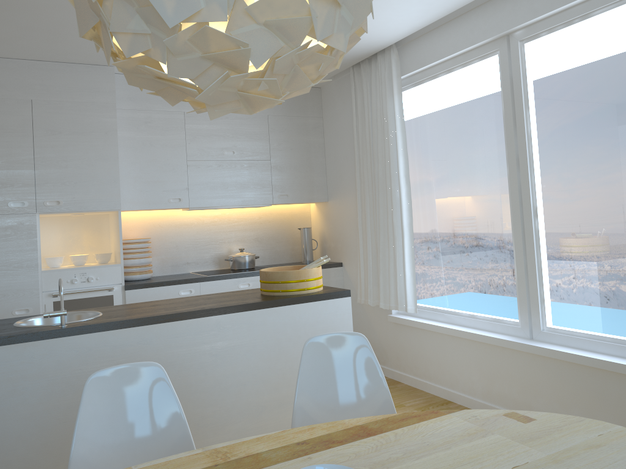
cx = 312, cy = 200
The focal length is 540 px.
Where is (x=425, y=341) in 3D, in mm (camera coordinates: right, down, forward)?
(861, 1081, 4155)

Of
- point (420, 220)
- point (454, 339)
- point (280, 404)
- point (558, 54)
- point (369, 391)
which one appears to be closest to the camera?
point (369, 391)

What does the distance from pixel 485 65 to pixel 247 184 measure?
2.36m

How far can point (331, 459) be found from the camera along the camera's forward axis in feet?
4.68

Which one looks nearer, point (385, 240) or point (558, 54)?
point (558, 54)

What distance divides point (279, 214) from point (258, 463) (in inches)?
165

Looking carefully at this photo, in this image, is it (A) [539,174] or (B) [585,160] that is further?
(A) [539,174]

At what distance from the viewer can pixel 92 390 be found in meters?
1.82

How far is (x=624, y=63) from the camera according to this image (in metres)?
2.80

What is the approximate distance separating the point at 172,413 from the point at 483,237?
2510mm

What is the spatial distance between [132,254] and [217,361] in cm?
217

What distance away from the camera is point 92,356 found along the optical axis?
2.47 meters

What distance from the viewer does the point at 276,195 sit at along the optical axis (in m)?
5.14

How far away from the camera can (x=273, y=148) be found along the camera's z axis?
517 cm

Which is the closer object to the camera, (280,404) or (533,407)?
(280,404)

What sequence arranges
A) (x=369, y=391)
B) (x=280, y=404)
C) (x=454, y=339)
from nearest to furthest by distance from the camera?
(x=369, y=391) < (x=280, y=404) < (x=454, y=339)

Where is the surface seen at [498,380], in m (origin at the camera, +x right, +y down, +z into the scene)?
(1.21, 1.17, 3.52)

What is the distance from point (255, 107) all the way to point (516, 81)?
2.73m

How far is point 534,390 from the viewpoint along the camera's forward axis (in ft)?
10.7

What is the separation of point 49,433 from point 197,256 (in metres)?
2.82

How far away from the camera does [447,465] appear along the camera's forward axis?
4.43 feet

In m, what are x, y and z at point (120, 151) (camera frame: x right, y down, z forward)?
(-1.61, -0.41, 4.51)

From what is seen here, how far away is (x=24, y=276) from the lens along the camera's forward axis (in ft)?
12.9
